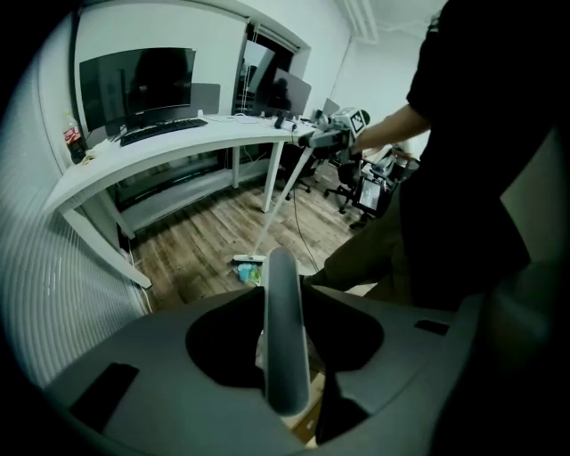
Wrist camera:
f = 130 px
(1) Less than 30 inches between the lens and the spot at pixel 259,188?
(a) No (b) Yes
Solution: (a)
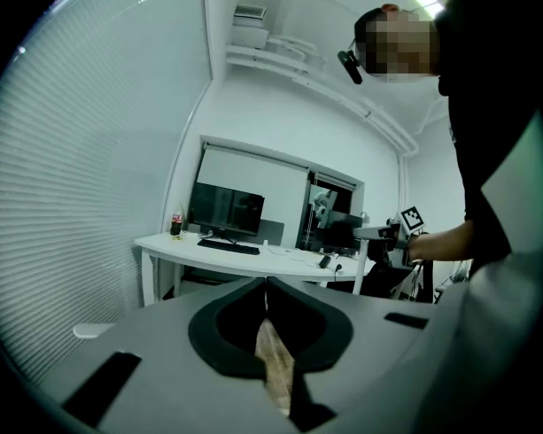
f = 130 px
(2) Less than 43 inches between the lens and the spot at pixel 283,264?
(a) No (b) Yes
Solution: (b)
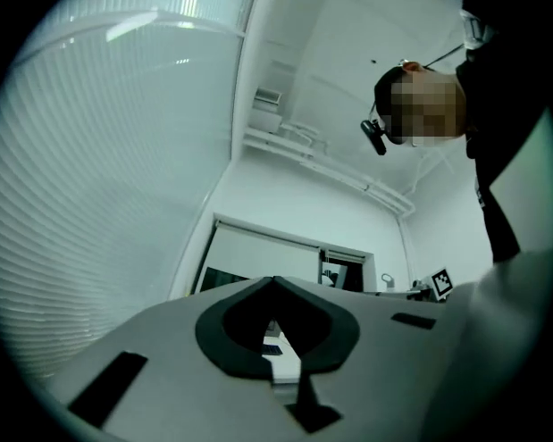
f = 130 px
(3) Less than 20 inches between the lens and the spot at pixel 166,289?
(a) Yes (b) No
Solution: (b)
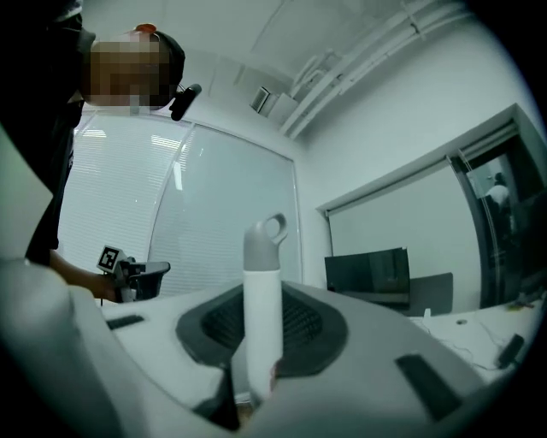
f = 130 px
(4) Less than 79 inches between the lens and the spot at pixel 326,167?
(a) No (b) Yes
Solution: (b)
